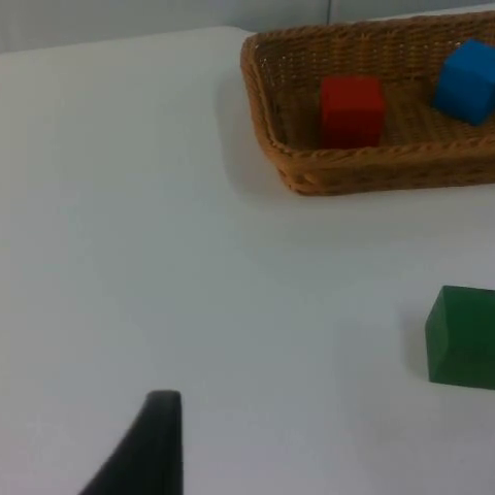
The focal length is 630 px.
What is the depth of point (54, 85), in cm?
67.6
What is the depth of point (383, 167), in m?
0.507
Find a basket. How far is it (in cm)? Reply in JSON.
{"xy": [376, 164], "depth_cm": 49.5}
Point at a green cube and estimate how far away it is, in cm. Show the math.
Pixel: (472, 336)
Opposite edges: (469, 387), (478, 289)
Apparent span = √((478 - 469)² + (387 - 289)²) = 98 px
Actual span ≈ 6.7 cm
Depth = focal length × actual span / apparent span = 630 × 6.7 / 98 = 43.1 cm
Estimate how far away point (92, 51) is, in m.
0.717
